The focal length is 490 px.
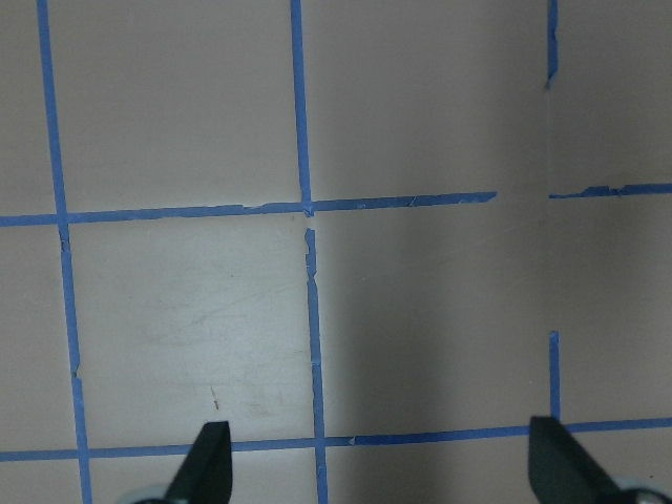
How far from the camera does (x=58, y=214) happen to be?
1.544ft

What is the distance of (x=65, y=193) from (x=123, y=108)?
10.0 cm

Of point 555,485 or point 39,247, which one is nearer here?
point 555,485

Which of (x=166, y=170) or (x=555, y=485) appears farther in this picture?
(x=166, y=170)

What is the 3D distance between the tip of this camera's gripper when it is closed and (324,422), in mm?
351

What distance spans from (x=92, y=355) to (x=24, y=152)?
0.207 metres

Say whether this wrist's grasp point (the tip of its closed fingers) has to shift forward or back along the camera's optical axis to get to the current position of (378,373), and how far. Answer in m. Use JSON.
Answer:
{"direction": "forward", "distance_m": 0.327}

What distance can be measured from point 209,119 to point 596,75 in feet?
1.232

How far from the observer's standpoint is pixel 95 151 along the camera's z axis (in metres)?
0.467

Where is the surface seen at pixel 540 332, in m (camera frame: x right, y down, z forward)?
(0.200, 0.081, 0.487)

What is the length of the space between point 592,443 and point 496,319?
0.166 metres

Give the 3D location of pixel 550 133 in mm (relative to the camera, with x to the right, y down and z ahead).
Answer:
(204, -114, 471)

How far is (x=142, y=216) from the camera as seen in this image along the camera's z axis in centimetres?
47.2

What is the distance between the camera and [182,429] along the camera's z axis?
0.490 m

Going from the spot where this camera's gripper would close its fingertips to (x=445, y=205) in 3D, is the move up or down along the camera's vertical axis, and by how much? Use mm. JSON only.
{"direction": "up", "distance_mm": 103}

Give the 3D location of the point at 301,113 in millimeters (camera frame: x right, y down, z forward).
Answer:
(-37, -132, 467)

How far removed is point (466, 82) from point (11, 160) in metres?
0.445

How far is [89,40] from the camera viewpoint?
45.8cm

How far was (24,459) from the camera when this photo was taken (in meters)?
0.491

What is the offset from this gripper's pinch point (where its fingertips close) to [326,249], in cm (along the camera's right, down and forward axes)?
(-2.6, -6.0, 31.7)

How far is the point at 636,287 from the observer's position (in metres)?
0.485

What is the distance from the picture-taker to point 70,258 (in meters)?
0.474

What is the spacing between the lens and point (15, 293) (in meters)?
0.476

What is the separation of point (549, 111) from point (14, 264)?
21.35 inches
